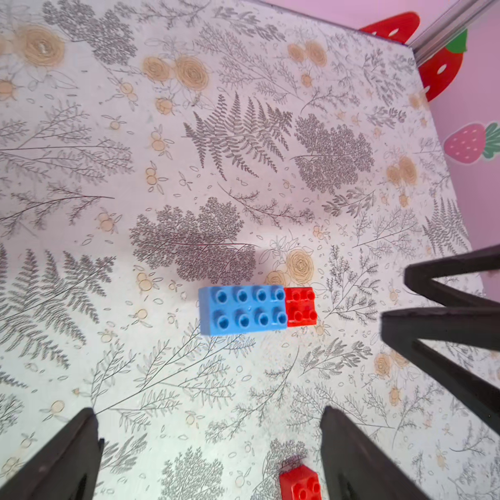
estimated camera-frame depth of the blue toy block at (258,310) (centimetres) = 20.4
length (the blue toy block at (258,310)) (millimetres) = 66
